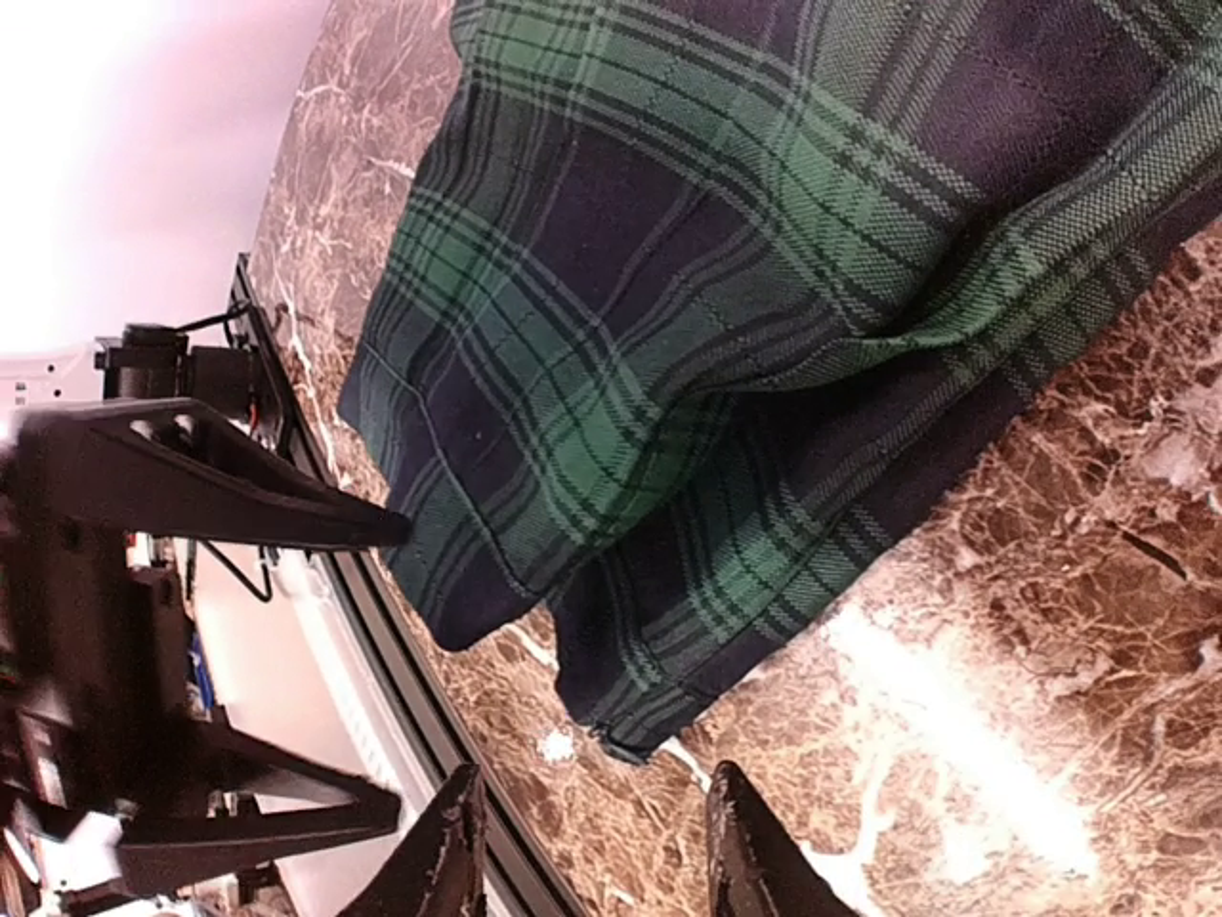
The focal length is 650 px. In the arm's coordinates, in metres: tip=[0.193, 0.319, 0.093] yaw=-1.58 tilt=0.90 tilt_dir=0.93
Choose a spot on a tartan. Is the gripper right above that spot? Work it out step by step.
Tartan: at (739, 262)
Where the gripper would land: (833, 672)
Gap right in the picture: about -0.006 m
Gap up in the picture: about 0.097 m
Picture right, in the arm's axes = (cos(yaw), sin(yaw)) = (cos(-1.58), sin(-1.58)) = (-0.009, -1.000)
Picture up, in the arm's axes = (-sin(yaw), cos(yaw)) = (1.000, -0.009)
Move = gap right * picture right + gap up * picture up = -0.006 * (-0.009, -1.000) + 0.097 * (1.000, -0.009) = (0.097, 0.005) m
Goal = tip + move = (0.193, 0.319) + (0.097, 0.005) = (0.290, 0.324) m
Length of the move = sqrt(0.097^2 + 0.005^2) = 0.097 m
Lined up (within 0.02 m)? 0.097 >= 0.02, so no
